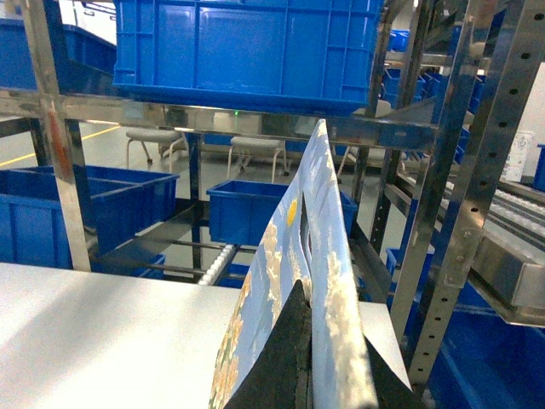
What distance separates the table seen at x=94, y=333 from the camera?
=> 21.5 inches
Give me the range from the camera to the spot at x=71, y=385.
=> 18.1 inches
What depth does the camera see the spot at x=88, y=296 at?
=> 24.6 inches
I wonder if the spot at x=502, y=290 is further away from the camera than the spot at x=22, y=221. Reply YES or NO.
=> NO
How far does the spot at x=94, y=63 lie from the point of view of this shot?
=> 34.4 inches
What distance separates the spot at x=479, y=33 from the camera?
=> 18.5 inches
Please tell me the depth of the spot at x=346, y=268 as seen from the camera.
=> 3.1 inches
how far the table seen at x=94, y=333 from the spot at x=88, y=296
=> 4.1 inches
